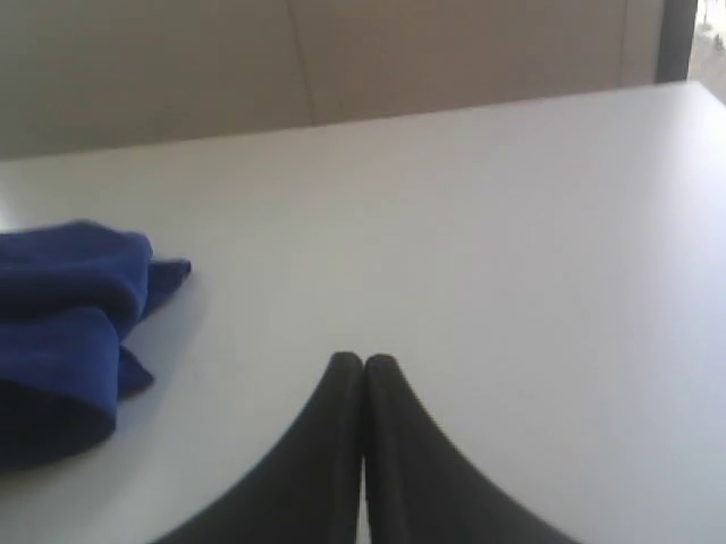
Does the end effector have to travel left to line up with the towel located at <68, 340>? yes
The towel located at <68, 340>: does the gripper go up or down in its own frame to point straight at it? down
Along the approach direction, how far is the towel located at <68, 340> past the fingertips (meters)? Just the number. 0.207
